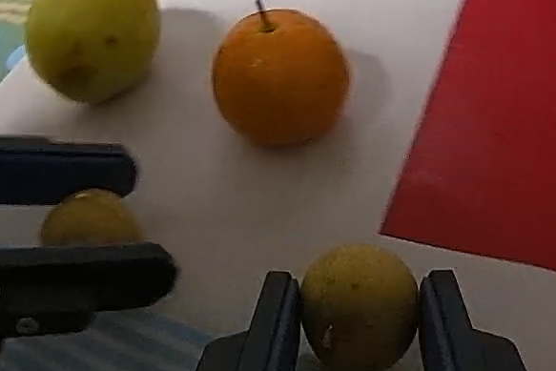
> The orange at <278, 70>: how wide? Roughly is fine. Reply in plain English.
The estimated width of the orange at <278, 70> is 0.04m.
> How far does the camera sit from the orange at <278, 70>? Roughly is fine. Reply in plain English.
Along the camera's viewing axis, the orange at <278, 70> is 0.16m out.
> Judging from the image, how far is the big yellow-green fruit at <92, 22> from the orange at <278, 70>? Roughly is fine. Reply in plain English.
The 3D distance between the big yellow-green fruit at <92, 22> and the orange at <278, 70> comes to 0.07m.
